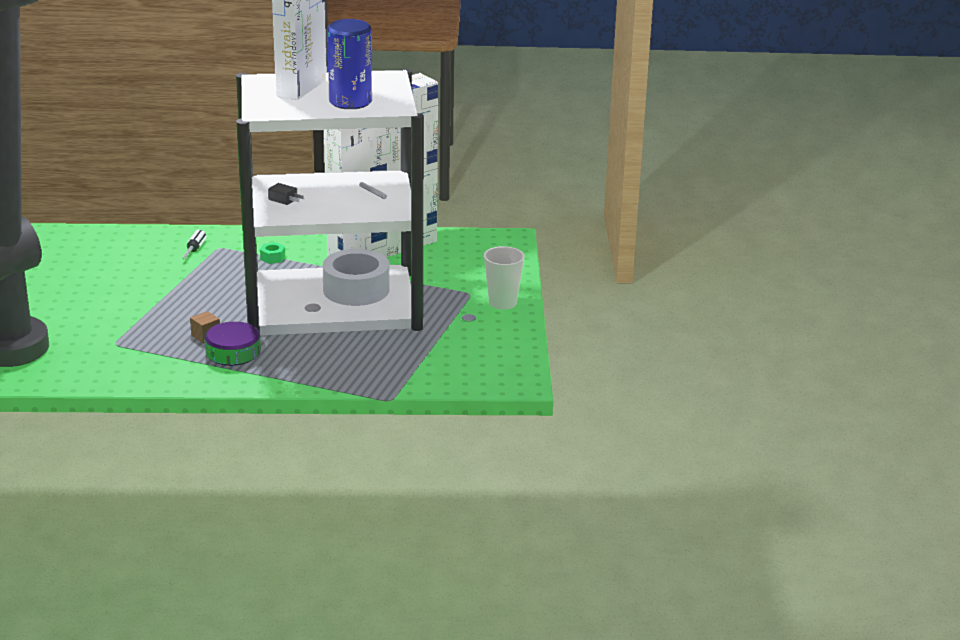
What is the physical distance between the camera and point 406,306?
8.903 ft

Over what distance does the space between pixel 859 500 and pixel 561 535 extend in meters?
0.62

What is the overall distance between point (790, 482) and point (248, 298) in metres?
1.36

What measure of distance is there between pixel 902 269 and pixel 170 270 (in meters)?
2.17

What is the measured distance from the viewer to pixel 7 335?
100.71 inches

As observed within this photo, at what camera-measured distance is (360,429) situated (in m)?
3.61

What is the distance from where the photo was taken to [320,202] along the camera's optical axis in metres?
2.64

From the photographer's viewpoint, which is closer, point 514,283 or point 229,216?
point 514,283

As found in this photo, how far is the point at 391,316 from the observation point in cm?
268.4

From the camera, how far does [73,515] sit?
3315mm

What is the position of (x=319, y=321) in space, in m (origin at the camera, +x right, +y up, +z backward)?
(-0.254, -0.002, -2.665)

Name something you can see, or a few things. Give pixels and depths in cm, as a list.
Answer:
- nut (272,253): 286.4 cm
- can (349,63): 248.5 cm

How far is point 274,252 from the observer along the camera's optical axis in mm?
2866

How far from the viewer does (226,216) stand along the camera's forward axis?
13.725ft

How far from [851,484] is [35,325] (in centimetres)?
171.9

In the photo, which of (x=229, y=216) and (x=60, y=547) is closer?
(x=60, y=547)

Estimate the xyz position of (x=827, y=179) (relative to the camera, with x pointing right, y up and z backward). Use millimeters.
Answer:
(990, 400, -4791)

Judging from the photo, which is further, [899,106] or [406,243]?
[899,106]
